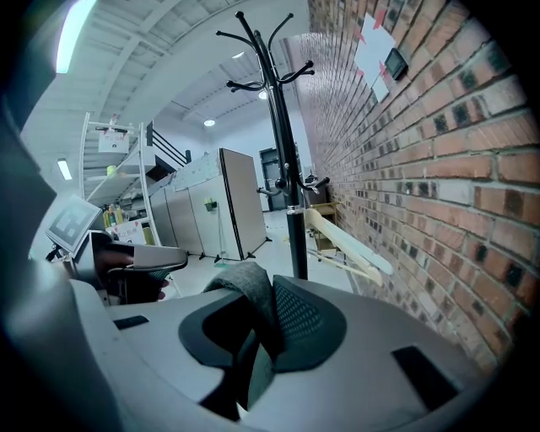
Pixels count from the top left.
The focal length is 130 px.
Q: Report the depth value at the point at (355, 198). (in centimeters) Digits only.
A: 92
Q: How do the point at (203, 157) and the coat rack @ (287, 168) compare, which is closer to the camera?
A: coat rack @ (287, 168)
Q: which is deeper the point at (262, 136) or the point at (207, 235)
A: point at (262, 136)
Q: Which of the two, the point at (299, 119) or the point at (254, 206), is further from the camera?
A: point at (299, 119)
